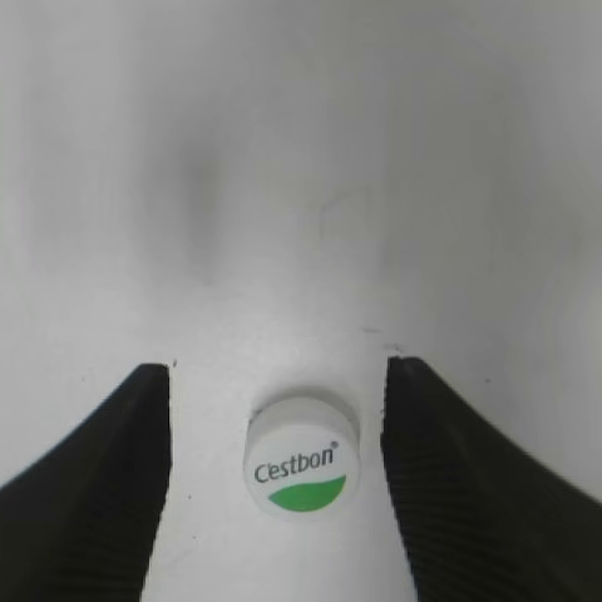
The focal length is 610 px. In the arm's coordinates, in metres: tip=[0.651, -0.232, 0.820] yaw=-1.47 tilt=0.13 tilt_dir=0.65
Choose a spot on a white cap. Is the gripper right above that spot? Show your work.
White cap: at (302, 458)
Going straight down, the gripper lands at: (285, 338)
Gap right in the image ≈ 0.005 m
Gap up in the image ≈ -0.029 m
Image right, in the arm's axes = (cos(yaw), sin(yaw)) = (cos(-1.47), sin(-1.47)) = (0.101, -0.995)
Image up, in the arm's axes = (-sin(yaw), cos(yaw)) = (0.995, 0.101)
Move = gap right × image right + gap up × image up = 0.005 × (0.101, -0.995) + (-0.029) × (0.995, 0.101) = (-0.028, -0.008) m
Goal = tip + move = (0.651, -0.232) + (-0.028, -0.008) = (0.623, -0.240) m
Distance to move = √((-0.028)² + (-0.008)²) = 0.029 m
Lined up (within 0.02 m)? 0.029 ≥ 0.02, so no
